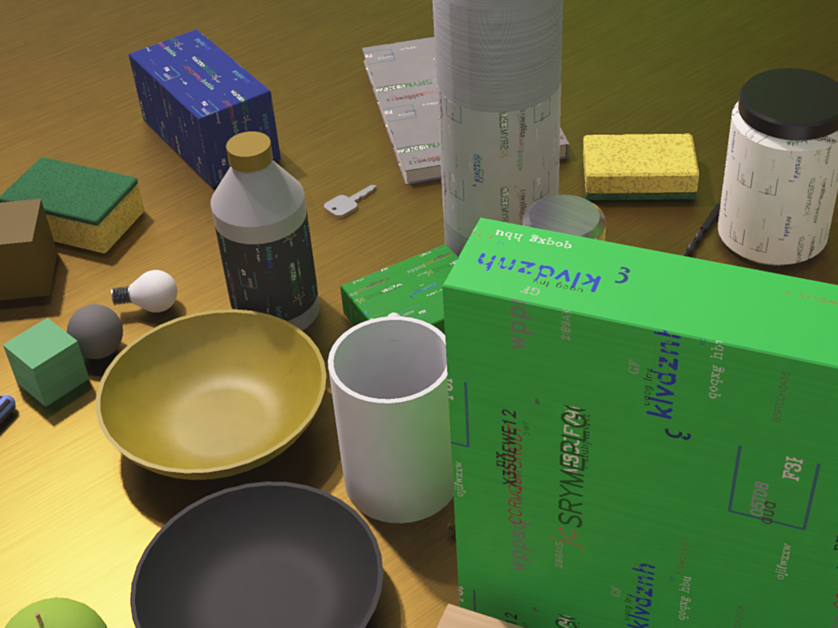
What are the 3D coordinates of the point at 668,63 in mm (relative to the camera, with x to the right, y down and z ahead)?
(233, -235, 1212)

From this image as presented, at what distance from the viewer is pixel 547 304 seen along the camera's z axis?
1.887 ft

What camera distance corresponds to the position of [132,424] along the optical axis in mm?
877

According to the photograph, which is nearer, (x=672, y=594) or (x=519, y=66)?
(x=672, y=594)

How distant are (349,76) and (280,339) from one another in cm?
39.6

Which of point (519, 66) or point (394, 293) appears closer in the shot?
point (519, 66)

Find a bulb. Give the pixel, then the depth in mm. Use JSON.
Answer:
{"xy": [148, 292], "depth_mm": 963}

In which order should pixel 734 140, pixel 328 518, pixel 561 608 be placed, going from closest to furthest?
pixel 561 608
pixel 328 518
pixel 734 140

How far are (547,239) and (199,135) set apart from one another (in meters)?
0.53

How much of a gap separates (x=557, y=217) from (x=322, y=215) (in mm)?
291

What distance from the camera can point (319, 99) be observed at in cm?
119.8

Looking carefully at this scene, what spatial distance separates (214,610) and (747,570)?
0.32 meters

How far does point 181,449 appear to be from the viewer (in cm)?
87.2

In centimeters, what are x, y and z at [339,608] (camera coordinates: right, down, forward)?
(-4.7, 17.4, 76.6)

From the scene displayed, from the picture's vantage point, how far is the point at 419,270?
0.96 meters

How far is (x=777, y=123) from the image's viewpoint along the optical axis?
905mm

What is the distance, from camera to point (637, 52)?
1.23 metres

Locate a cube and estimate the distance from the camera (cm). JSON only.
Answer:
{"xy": [46, 361], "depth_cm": 89.6}

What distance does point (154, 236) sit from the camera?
1056mm
